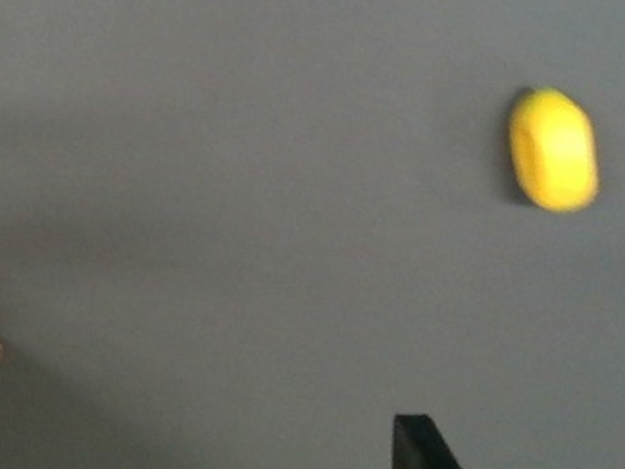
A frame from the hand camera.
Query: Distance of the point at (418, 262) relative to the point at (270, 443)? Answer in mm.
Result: 202
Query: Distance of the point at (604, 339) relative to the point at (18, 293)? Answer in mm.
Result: 463
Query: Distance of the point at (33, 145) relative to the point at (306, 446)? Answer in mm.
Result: 337
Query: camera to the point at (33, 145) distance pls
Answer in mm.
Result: 523
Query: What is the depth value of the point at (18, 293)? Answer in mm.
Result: 570
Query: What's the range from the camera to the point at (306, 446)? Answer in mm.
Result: 644
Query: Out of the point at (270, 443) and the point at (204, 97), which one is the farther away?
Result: point at (270, 443)
